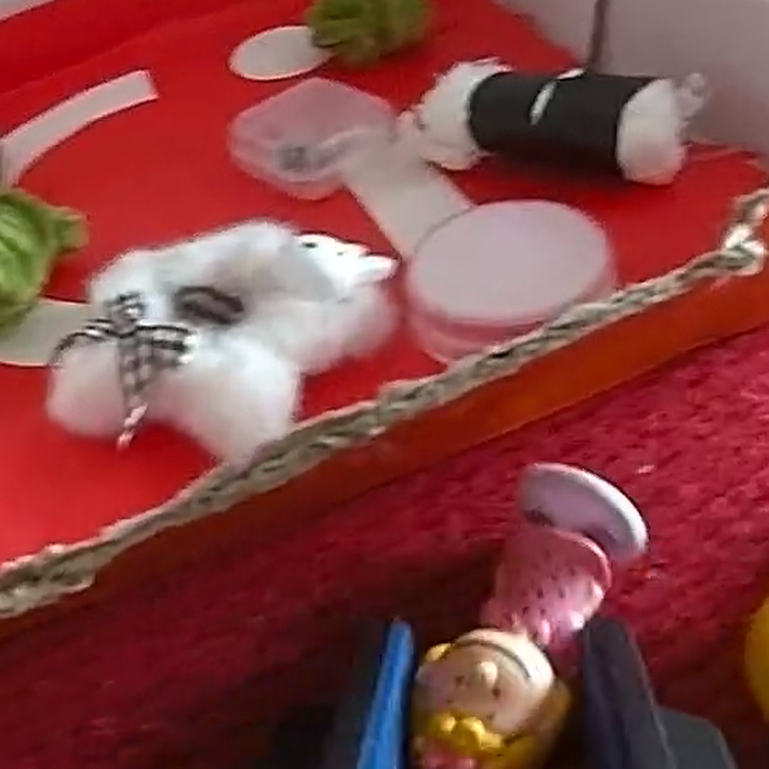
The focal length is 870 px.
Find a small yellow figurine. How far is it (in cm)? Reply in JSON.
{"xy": [488, 692], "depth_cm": 10.9}
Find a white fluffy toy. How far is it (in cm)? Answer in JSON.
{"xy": [206, 335], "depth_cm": 14.1}
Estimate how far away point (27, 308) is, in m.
0.161
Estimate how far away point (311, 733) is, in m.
0.096
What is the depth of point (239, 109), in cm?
22.7
